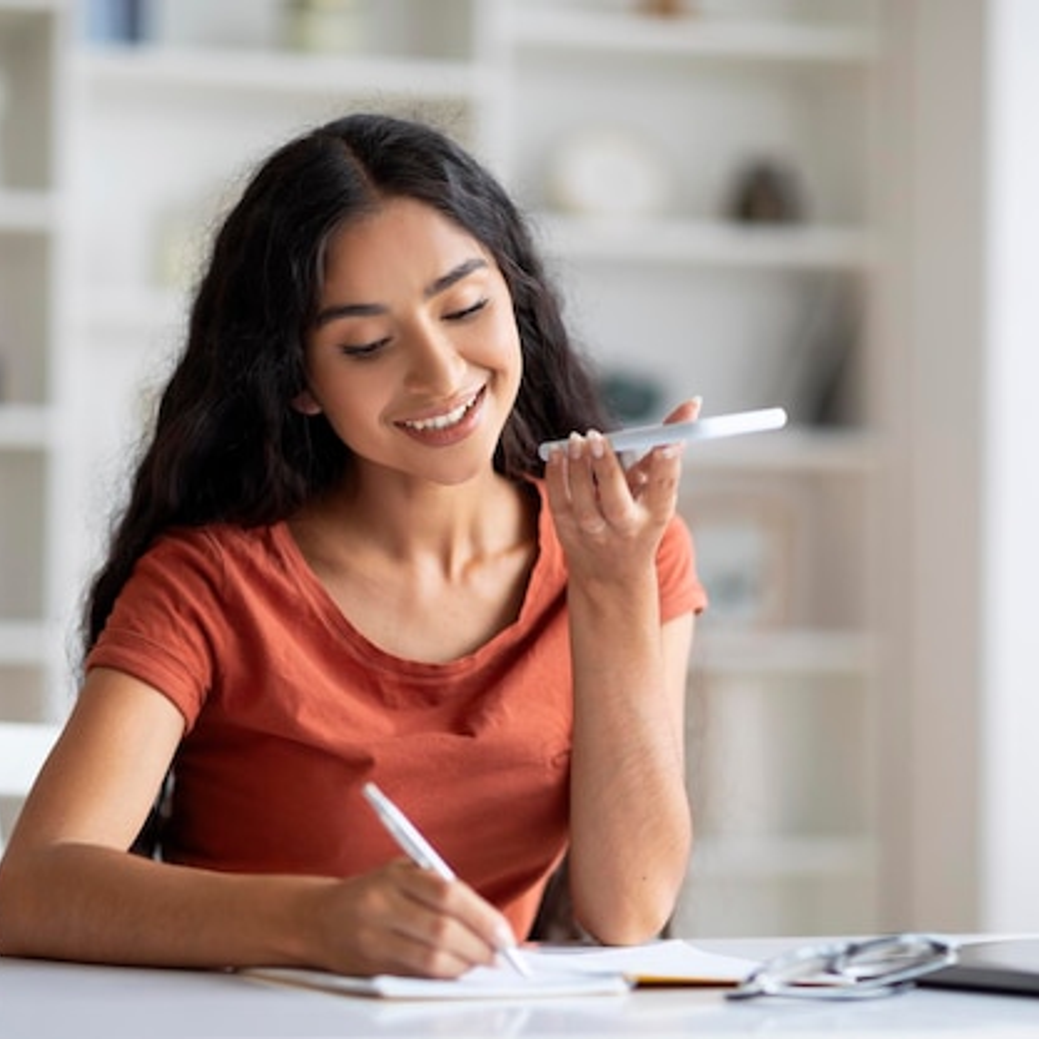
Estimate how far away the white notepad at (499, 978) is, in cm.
220.6
